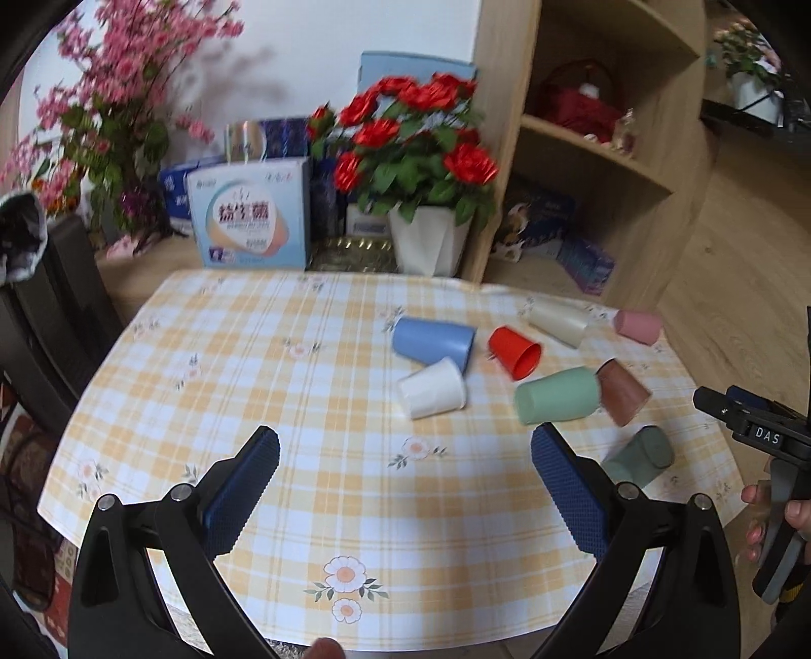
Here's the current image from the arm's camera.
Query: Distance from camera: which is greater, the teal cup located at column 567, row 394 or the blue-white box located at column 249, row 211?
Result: the blue-white box
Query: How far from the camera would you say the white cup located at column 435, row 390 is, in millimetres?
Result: 353 millimetres
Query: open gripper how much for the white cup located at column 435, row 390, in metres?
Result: 0.075 metres
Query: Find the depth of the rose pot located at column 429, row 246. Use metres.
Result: 0.565 metres
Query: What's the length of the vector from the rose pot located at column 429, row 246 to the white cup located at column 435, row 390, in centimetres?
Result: 31.3 centimetres
